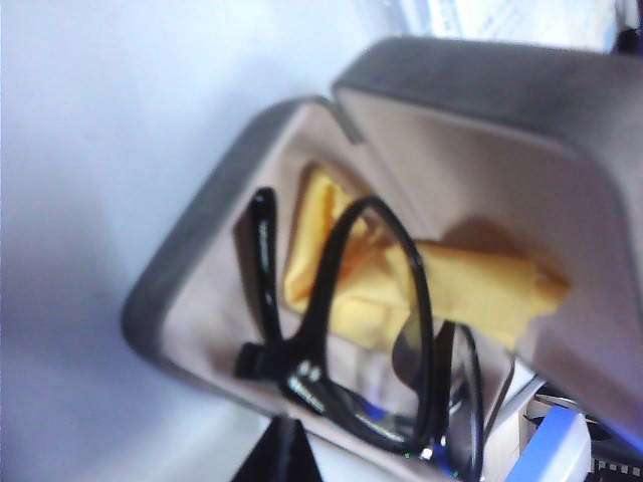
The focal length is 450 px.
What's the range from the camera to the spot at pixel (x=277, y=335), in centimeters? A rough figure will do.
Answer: About 11 centimeters.
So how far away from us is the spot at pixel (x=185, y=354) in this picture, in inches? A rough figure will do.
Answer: That's 4 inches.
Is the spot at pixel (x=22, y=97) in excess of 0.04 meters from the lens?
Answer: Yep.
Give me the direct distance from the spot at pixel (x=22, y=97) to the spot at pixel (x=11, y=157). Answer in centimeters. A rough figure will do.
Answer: Best guess: 1 centimeter.
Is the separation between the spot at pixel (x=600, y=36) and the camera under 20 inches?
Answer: Yep.
